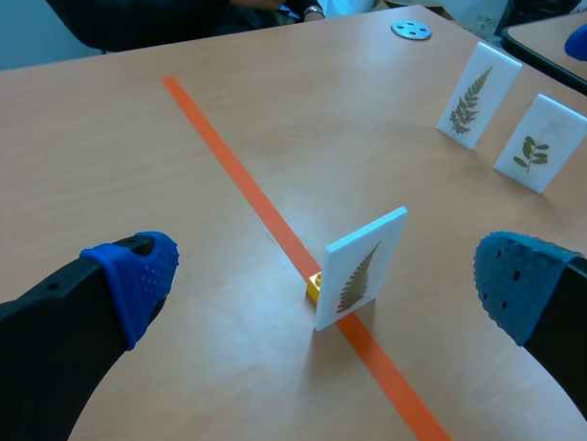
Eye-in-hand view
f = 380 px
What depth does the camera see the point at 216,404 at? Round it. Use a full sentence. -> The depth of the point at 216,404 is 26cm.
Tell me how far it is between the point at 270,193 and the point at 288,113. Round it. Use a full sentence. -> Between the point at 270,193 and the point at 288,113, the distance is 15cm.
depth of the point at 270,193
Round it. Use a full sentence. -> From the viewpoint of this photo, the point at 270,193 is 40cm away.
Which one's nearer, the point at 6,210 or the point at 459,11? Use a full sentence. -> Comparing the point at 6,210 and the point at 459,11, the smaller distance from the camera belongs to the point at 6,210.
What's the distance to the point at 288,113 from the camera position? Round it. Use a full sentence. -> The camera is separated from the point at 288,113 by 49cm.
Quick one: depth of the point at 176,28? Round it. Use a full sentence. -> The point at 176,28 lies at roughly 78cm from the camera.
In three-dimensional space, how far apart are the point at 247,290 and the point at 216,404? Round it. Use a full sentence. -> The direct distance between the point at 247,290 and the point at 216,404 works out to 9cm.
